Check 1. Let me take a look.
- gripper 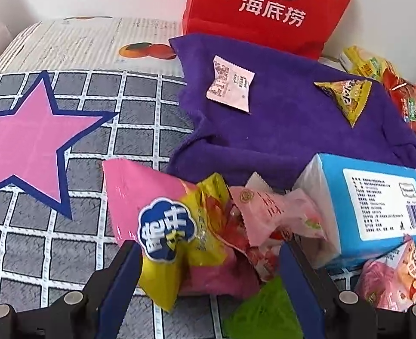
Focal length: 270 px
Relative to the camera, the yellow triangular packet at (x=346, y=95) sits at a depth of 32.4 cm.
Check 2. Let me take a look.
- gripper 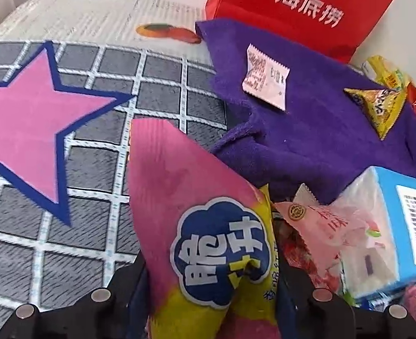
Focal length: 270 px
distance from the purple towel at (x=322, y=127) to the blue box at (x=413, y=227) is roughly 14.7 cm
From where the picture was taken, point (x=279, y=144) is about 22.5 cm away.
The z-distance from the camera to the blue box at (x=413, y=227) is 14.6 cm.
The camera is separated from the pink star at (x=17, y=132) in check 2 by 15.9 cm.
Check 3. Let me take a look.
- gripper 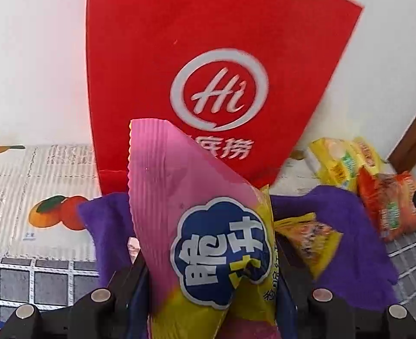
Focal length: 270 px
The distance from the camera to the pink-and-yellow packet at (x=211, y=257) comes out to 8.0 cm.
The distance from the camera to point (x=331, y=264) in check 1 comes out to 18.6 cm.
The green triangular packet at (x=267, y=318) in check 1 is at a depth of 14.1 cm.
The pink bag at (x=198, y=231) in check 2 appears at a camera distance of 8.5 cm.
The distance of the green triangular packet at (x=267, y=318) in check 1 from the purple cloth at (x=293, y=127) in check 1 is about 22.2 cm.
